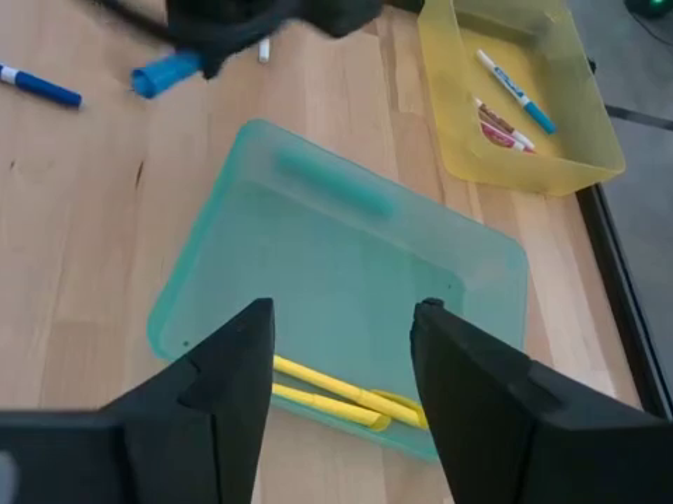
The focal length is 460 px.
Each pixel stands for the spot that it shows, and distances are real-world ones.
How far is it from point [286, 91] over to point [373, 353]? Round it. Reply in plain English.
Roughly 26 centimeters in a straight line.

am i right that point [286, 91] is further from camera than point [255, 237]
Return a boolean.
true

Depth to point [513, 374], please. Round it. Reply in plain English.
It's 7 centimeters away.

